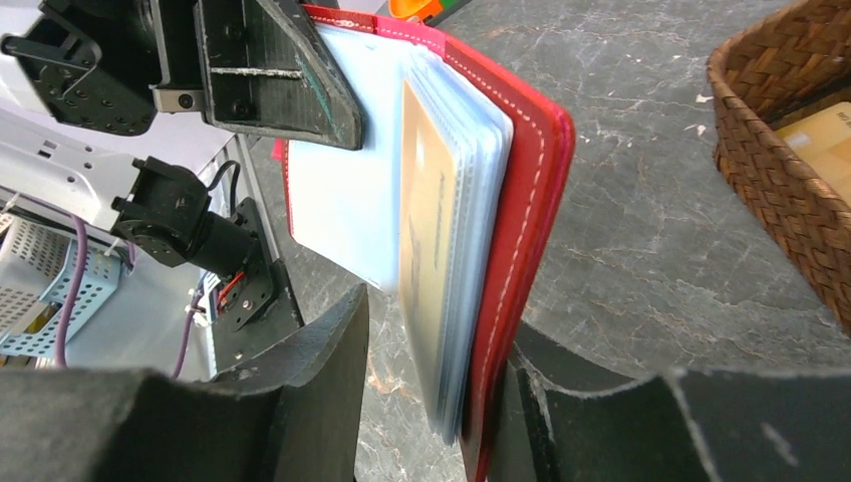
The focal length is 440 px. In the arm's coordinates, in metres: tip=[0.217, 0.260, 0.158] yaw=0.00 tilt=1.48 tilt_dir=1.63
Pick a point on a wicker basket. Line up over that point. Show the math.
Wicker basket: at (778, 70)
Going straight down, the gripper lands at: (418, 291)
Offset right in the image ≈ 0.153 m
Offset up in the image ≈ 0.125 m
Image right, in the arm's axes = (cos(yaw), sin(yaw)) = (cos(0.00), sin(0.00)) = (1.000, 0.000)
Image up, in the arm's axes = (-sin(yaw), cos(yaw)) = (0.000, 1.000)
Move = offset right * image right + offset up * image up = 0.153 * (1.000, 0.000) + 0.125 * (0.000, 1.000) = (0.153, 0.125) m
Target = tip + move = (0.217, 0.260) + (0.153, 0.125) = (0.370, 0.385) m
Distance to move = sqrt(0.153^2 + 0.125^2) = 0.198 m
Lined up to begin with (within 0.02 m)? 0.198 >= 0.02, so no
